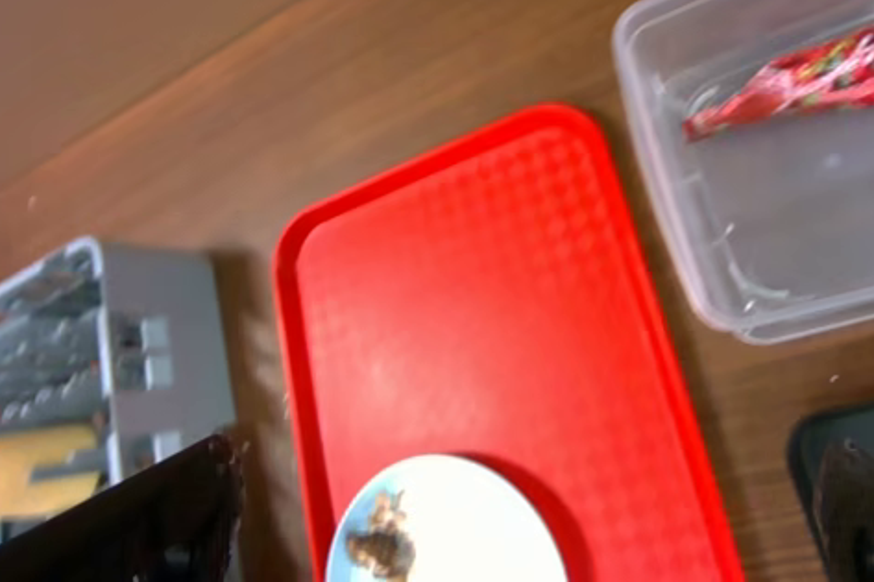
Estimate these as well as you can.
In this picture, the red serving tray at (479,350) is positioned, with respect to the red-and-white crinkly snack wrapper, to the left.
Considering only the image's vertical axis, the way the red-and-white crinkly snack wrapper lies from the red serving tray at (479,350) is up.
